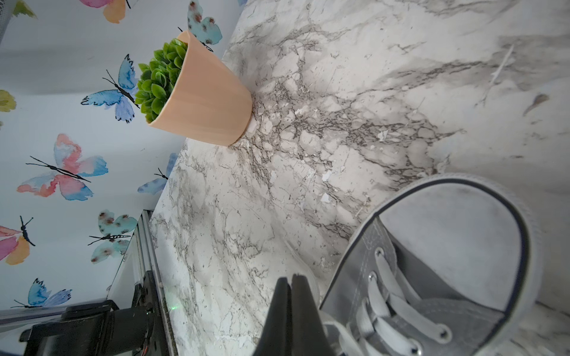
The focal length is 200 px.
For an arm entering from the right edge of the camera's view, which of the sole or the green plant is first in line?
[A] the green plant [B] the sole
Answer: B
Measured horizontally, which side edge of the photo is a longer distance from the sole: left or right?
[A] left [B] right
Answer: A
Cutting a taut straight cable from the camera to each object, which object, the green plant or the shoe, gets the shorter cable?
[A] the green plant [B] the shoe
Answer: B
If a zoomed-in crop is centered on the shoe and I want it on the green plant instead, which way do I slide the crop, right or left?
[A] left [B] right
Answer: A
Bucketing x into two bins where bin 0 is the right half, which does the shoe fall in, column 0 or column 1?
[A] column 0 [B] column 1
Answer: A
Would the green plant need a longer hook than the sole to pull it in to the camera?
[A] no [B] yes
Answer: B
